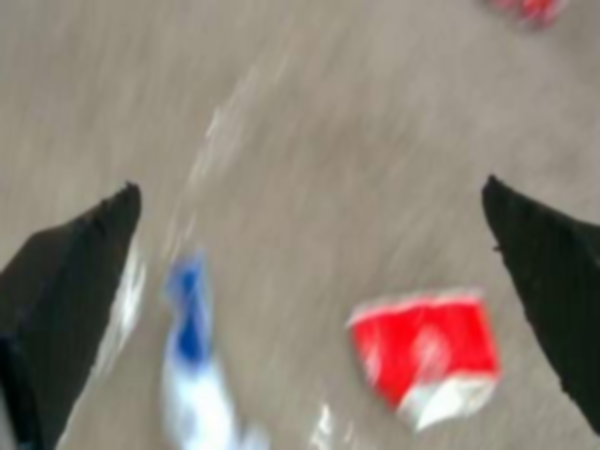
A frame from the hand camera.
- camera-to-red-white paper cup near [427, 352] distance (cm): 46.6
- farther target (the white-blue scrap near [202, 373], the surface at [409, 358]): surface at [409, 358]
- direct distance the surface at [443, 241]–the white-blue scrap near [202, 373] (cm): 32.3
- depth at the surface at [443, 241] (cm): 53.6
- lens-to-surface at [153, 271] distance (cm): 42.9
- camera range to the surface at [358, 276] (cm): 49.0
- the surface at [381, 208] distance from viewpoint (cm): 52.4
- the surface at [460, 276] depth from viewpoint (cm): 52.8
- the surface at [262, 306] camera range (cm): 45.1
